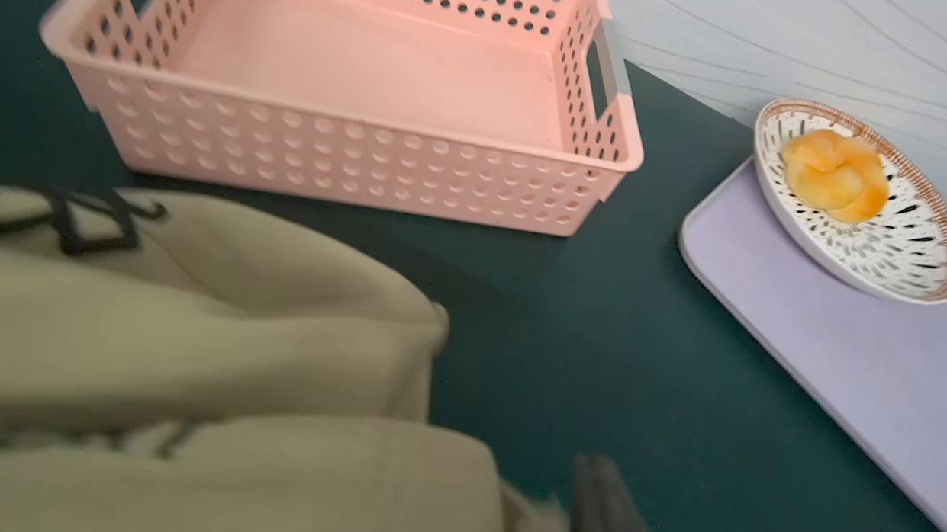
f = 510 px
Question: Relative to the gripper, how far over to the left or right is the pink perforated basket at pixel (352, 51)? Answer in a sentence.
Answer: The TCP must translate sideways to align with the pink perforated basket at pixel (352, 51), by 0.141 m left.

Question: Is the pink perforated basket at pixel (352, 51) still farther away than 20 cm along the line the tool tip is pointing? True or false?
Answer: True

